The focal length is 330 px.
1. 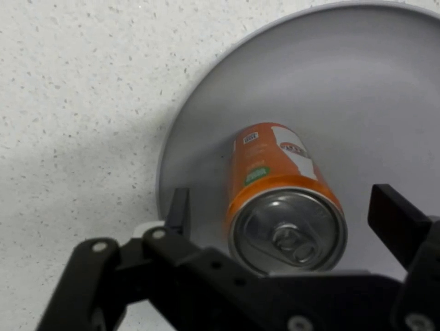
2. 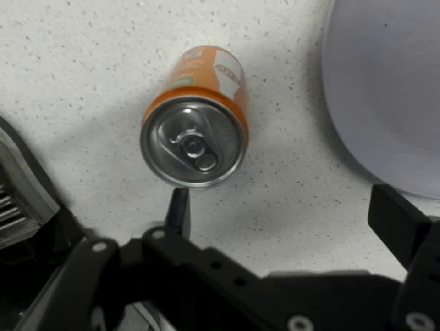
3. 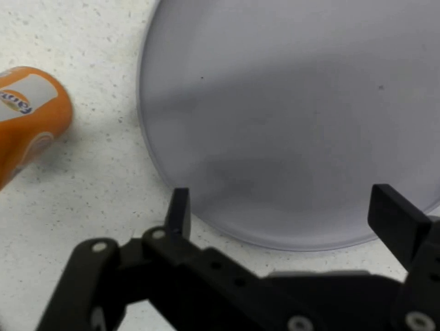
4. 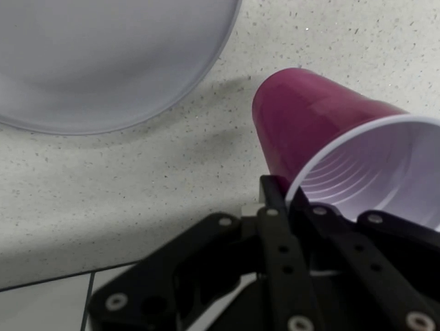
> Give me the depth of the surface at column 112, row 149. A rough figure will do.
13 inches
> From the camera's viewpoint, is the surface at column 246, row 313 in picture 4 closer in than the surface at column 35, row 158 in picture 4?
yes
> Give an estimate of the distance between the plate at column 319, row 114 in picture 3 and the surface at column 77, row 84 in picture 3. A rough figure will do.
7 inches
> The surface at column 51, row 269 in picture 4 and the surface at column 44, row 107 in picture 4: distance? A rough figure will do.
9 inches
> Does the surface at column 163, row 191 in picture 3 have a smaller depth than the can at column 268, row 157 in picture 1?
no
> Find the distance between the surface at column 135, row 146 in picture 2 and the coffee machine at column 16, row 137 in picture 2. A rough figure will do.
4 inches
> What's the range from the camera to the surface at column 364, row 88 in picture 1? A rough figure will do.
9 inches
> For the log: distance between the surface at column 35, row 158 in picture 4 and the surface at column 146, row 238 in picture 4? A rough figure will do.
6 inches
